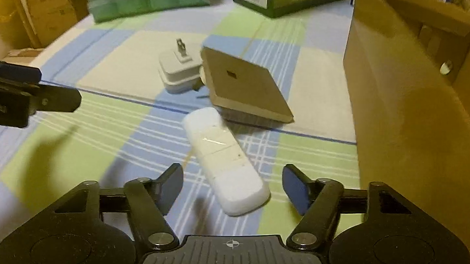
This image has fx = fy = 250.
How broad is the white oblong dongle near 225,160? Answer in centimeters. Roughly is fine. It's about 4 centimeters across.
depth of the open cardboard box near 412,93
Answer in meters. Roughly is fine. Depth: 0.11 meters.
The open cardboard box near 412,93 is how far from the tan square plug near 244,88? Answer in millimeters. Roughly 152 millimeters.
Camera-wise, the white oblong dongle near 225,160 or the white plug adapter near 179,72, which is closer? the white oblong dongle
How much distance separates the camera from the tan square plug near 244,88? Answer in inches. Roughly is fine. Roughly 9 inches from the viewpoint.
